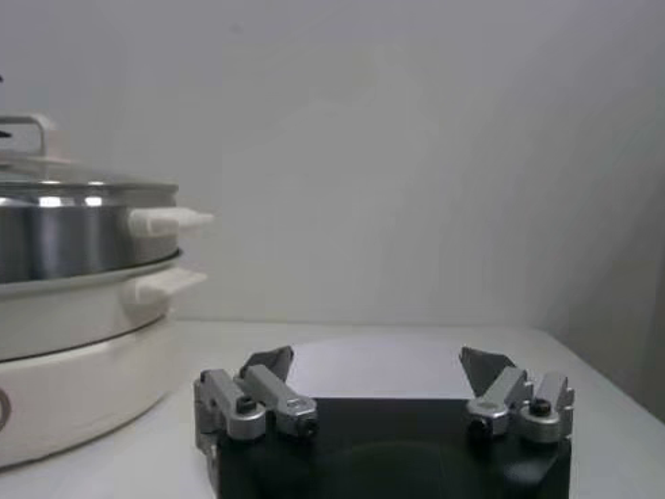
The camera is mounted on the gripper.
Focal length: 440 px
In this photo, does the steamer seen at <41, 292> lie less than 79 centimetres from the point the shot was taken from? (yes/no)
Yes.
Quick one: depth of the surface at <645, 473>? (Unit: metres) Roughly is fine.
0.33 metres.
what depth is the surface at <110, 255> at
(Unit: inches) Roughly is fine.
15 inches.
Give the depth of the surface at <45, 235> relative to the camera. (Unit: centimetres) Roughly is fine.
34 centimetres.
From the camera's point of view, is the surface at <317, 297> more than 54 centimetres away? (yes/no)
Yes.
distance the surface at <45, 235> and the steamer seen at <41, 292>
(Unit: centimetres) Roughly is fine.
4 centimetres.
